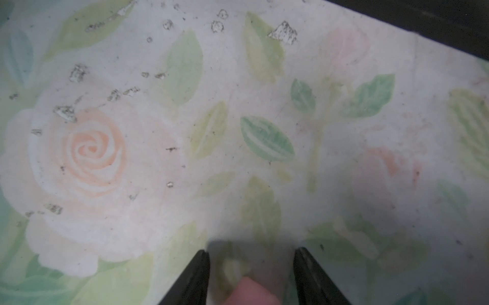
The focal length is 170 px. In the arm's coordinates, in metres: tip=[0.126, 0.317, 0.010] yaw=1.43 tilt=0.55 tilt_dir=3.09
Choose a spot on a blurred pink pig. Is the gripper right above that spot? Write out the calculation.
Blurred pink pig: pixel (251, 291)
Spot straight below the gripper: (247, 253)
Error right in the image ≈ 0.002 m
Error up in the image ≈ -0.019 m
Image right, in the arm's axes = (cos(yaw), sin(yaw)) = (cos(1.43), sin(1.43)) = (0.140, 0.990)
Image up, in the arm's axes = (-sin(yaw), cos(yaw)) = (-0.990, 0.140)
Move = error right · image right + error up · image up = 0.002 · (0.140, 0.990) + (-0.019) · (-0.990, 0.140) = (0.019, -0.001) m
Target = tip + move = (0.126, 0.317) + (0.019, -0.001) = (0.145, 0.316) m
Length of the move = √(0.019² + (-0.001)²) = 0.019 m
Lined up (within 0.02 m)? 0.019 < 0.02, so yes
